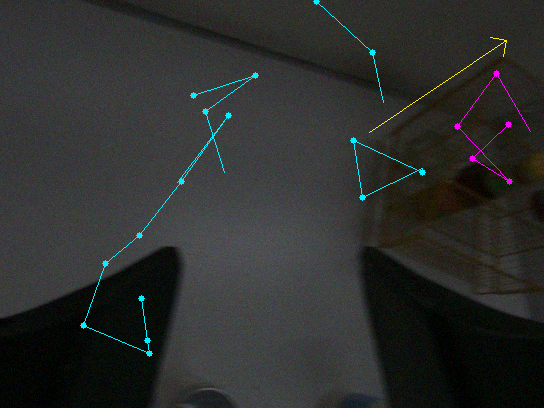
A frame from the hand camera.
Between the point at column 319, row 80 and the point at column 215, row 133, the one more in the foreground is the point at column 215, row 133.
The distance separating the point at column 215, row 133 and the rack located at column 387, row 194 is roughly 28.0 centimetres.
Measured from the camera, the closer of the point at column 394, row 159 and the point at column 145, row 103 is the point at column 145, row 103.
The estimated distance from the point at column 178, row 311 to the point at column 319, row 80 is 43.9 centimetres.
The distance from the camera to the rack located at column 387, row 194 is 57.5 centimetres.
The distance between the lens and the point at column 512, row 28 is 58.7 centimetres.
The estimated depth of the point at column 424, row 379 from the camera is 8.1 centimetres.
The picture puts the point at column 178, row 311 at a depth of 43.2 centimetres.
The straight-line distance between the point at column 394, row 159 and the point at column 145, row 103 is 39.8 centimetres.
